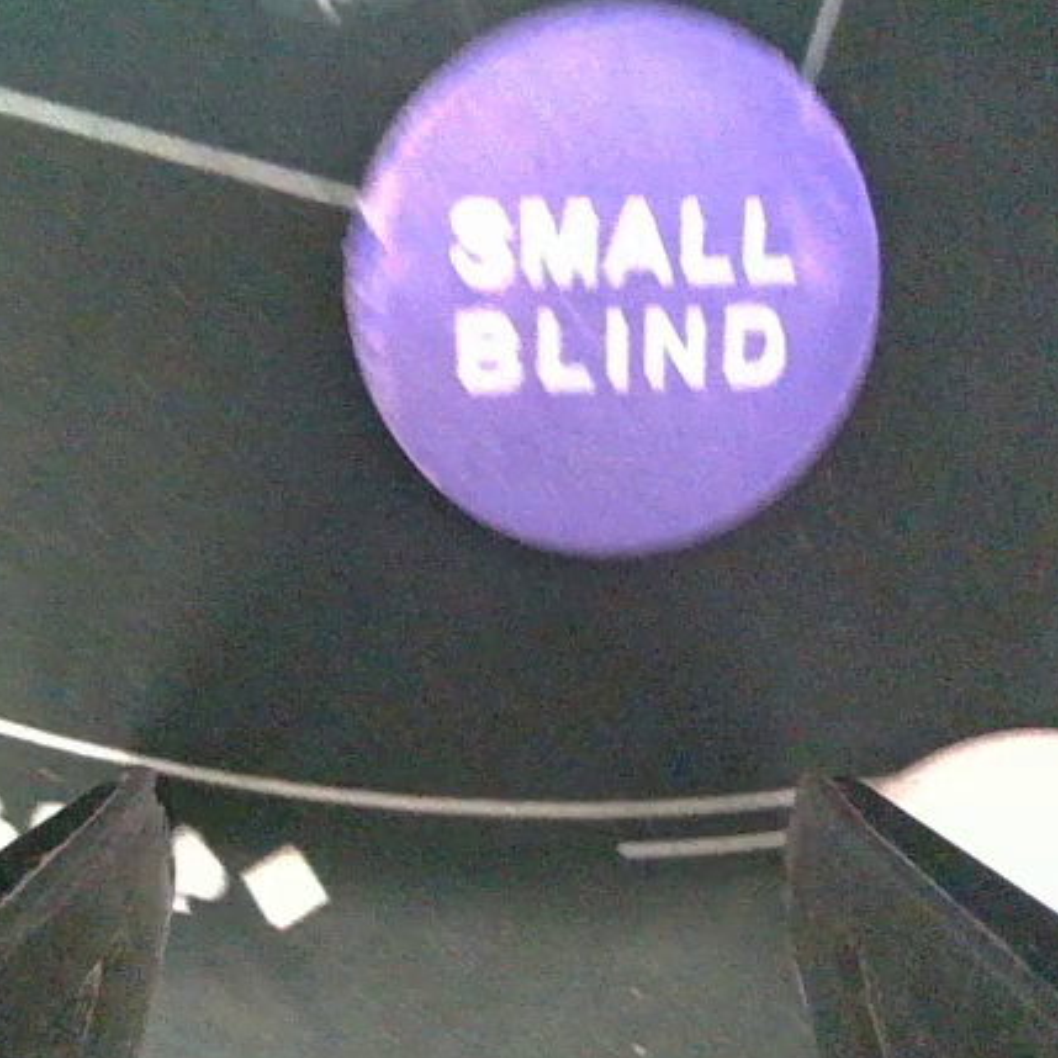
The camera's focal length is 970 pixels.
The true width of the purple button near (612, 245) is 4.6 cm.
